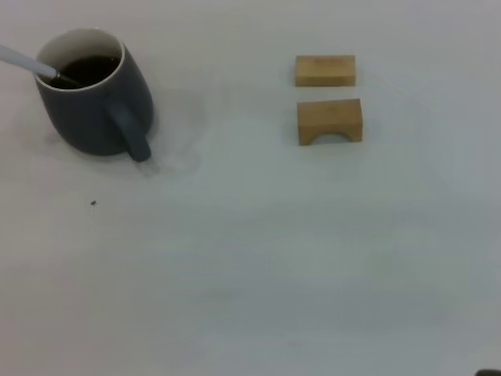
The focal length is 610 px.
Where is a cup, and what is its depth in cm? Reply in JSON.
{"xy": [93, 96], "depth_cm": 53.3}
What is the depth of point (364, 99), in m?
0.626
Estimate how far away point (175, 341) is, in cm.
49.8
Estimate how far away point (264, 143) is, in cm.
59.8
